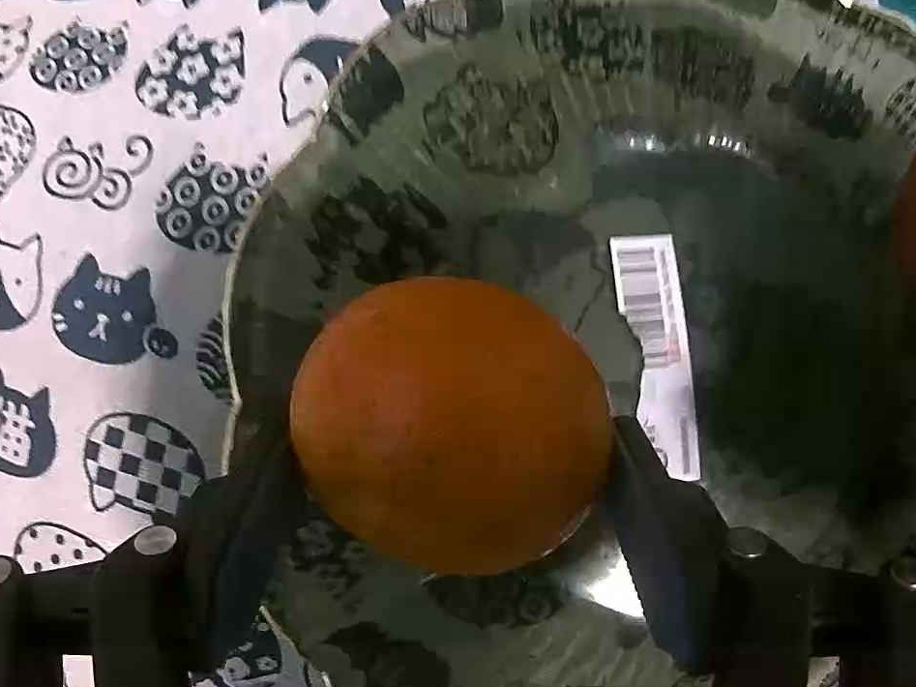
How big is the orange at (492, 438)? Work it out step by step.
Actual size ~ 5.6 cm
Edges: (300, 369), (603, 479)
Size in pixels = sqrt((603 - 300)**2 + (479 - 369)**2) = 322 px
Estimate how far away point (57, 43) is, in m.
0.181
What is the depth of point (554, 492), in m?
0.093
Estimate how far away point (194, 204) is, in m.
0.177
